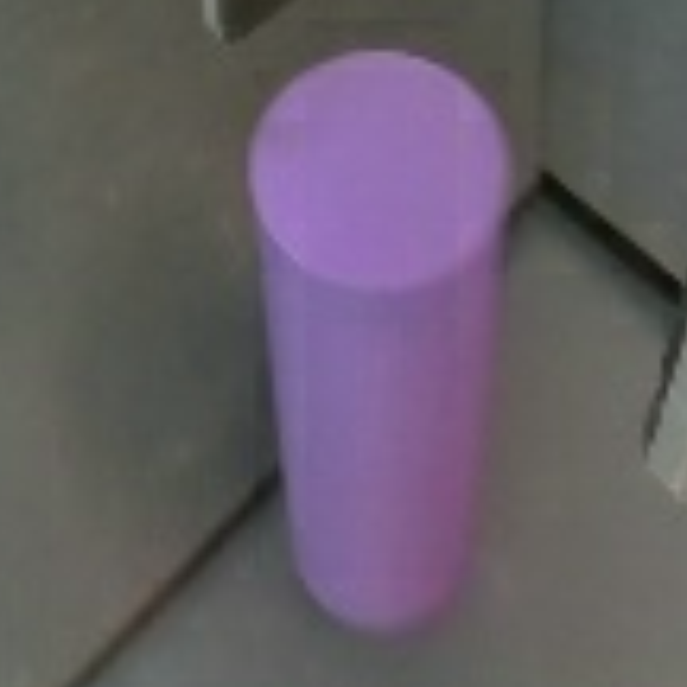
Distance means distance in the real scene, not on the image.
The point at column 130, row 200 and the point at column 454, row 270: distance? Roughly is fine. Answer in a sentence. It comes to 4 inches.
Estimate the distance that separates the point at column 384, row 60 and the point at column 454, row 181. Roughly is fine. Tell me briefly. About 1 inch.
What's the range from the camera to the point at column 104, row 295? Roughly is fine. Tell me briefly. About 10 inches from the camera.
What's the front-to-back distance from the point at column 454, row 181 to the point at column 66, row 9, relative to the camera? Roughly is fine. Tell me briefly. by 2 inches
Figure out whether the point at column 130, row 200 or the point at column 384, row 454 is nearer the camera. Answer in a sentence. The point at column 384, row 454 is nearer.
How far is the point at column 384, row 454 from the point at column 66, row 9? Roughly is fine. Tell me briefly. ~4 inches
The point at column 454, row 270 is how far from the camera? Roughly is fine. Answer in a sentence. The depth is 7 inches.
